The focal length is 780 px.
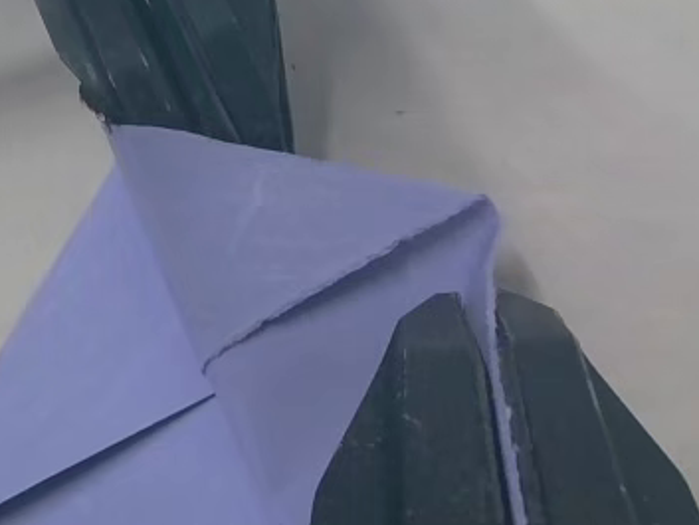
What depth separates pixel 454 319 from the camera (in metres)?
0.09

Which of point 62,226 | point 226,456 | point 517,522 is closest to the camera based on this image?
point 517,522

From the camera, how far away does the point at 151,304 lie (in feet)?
0.40

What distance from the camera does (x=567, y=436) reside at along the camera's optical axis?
0.07 metres

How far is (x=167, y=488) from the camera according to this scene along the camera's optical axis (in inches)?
4.09

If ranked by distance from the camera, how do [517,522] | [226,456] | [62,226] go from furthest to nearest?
[62,226] → [226,456] → [517,522]

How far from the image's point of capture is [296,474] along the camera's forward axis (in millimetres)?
97

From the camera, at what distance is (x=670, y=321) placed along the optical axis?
106mm

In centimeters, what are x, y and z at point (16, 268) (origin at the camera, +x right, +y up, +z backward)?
(-5.8, -0.1, -14.0)

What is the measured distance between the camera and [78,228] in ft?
0.44

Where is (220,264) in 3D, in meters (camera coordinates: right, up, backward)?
(-0.019, 0.000, -0.115)

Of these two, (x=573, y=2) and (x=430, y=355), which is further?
(x=573, y=2)

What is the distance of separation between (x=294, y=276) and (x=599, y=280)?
0.04 metres

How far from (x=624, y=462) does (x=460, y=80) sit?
0.323 feet

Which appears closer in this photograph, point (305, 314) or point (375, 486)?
point (375, 486)

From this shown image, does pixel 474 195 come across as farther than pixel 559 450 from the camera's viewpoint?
Yes

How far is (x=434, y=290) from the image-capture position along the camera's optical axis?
0.10 m

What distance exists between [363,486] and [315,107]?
0.323 feet

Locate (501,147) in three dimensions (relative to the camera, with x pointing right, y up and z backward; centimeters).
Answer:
(2.7, 2.0, -13.3)

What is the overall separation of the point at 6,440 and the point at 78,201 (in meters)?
0.05

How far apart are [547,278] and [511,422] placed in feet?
0.15

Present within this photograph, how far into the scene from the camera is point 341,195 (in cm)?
11.6

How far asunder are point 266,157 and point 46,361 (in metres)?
0.05
